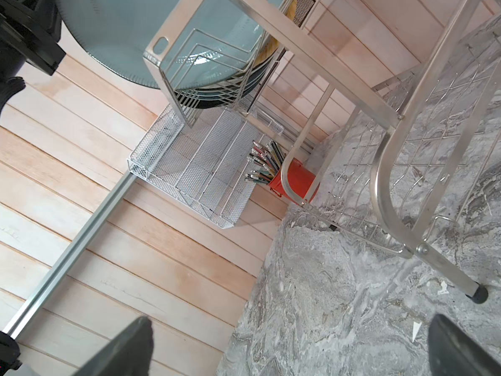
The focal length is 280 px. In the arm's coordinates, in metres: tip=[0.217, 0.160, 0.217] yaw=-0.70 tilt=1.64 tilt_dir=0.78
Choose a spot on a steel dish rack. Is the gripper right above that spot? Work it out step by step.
Steel dish rack: at (406, 106)
Where the gripper would land: below the image
Gap right in the image ≈ 0.095 m
Gap up in the image ≈ 0.162 m
Image right, in the arm's axes = (cos(yaw), sin(yaw)) = (cos(-0.70), sin(-0.70)) = (0.765, -0.644)
Image up, in the arm's axes = (-sin(yaw), cos(yaw)) = (0.644, 0.765)
Move = gap right × image right + gap up × image up = 0.095 × (0.765, -0.644) + 0.162 × (0.644, 0.765) = (0.177, 0.063) m
Target = tip + move = (0.217, 0.160) + (0.177, 0.063) = (0.394, 0.223) m
Distance to move = √(0.177² + 0.063²) = 0.188 m
Lined up (within 0.02 m)? 0.188 ≥ 0.02, so no
